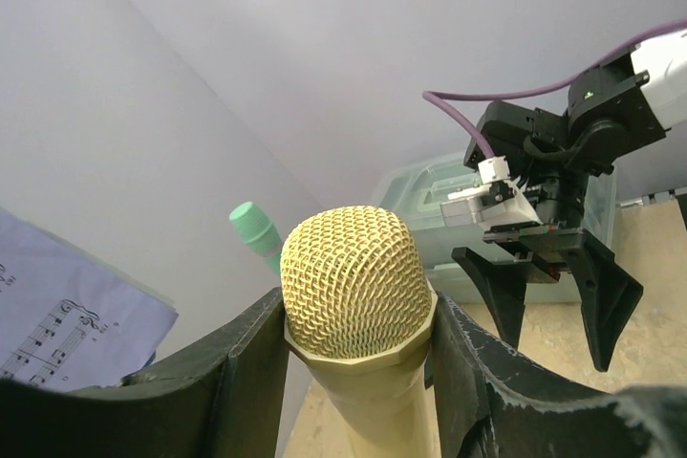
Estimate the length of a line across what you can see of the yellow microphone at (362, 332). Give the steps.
Physical size ≈ 4.3 cm
Opposite edges: (285, 332), (430, 332)
Apparent size = 430 - 285 = 145 px
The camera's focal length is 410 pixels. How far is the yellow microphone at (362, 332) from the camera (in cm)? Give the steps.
Distance from the camera = focal length * physical size / apparent size = 410 * 4.3 / 145 = 12.2 cm
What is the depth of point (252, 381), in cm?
9.3
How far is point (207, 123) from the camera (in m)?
0.81
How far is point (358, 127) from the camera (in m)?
0.81
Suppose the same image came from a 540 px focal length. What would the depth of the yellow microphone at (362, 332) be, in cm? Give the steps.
Distance from the camera = focal length * physical size / apparent size = 540 * 4.3 / 145 = 16.0 cm
